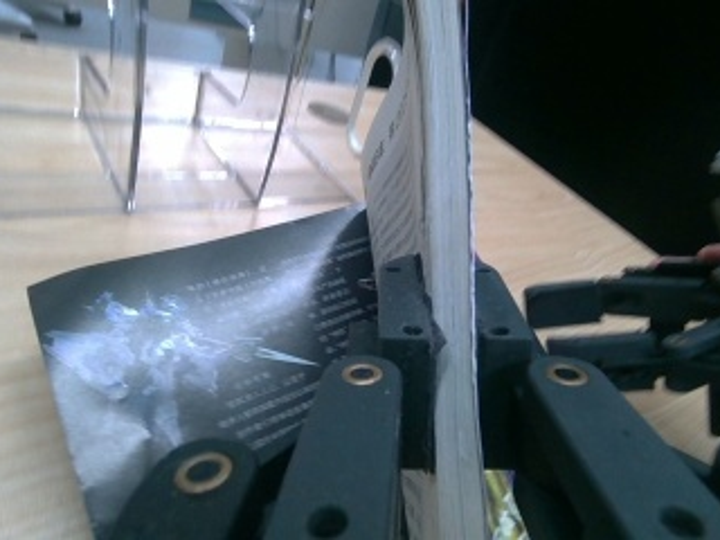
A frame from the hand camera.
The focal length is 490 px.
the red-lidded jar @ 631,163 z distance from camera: red-lidded jar not found
